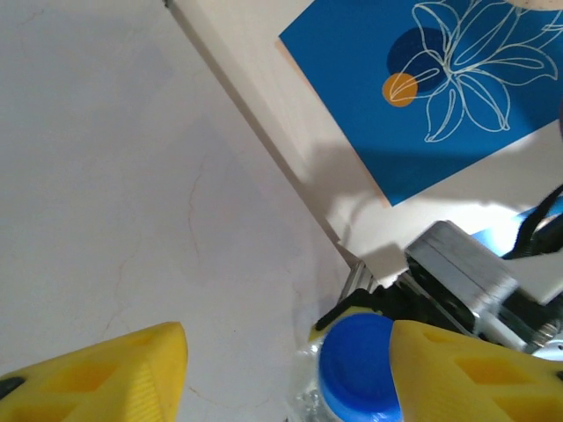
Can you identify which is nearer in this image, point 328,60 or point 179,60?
point 179,60

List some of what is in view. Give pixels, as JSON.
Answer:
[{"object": "cap", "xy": [356, 365]}]

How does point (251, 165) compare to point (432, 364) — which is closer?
point (432, 364)

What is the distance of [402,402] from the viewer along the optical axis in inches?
3.37

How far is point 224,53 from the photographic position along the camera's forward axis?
0.743m

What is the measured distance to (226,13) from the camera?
2.335 feet

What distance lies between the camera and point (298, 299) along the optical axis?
21.48 inches

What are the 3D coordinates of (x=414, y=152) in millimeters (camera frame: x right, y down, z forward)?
(256, -112, 664)

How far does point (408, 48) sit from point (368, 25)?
85mm

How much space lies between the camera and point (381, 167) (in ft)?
2.293

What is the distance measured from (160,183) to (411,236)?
51.9 centimetres

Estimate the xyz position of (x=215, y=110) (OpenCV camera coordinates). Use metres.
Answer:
(-0.122, -0.182, 0.627)

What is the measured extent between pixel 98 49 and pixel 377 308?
0.501 m

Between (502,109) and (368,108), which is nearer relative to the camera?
(502,109)

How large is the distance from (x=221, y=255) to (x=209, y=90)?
341 mm

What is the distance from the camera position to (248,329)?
43.9 centimetres

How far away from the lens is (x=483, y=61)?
57.2cm

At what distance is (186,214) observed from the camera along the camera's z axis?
455 millimetres
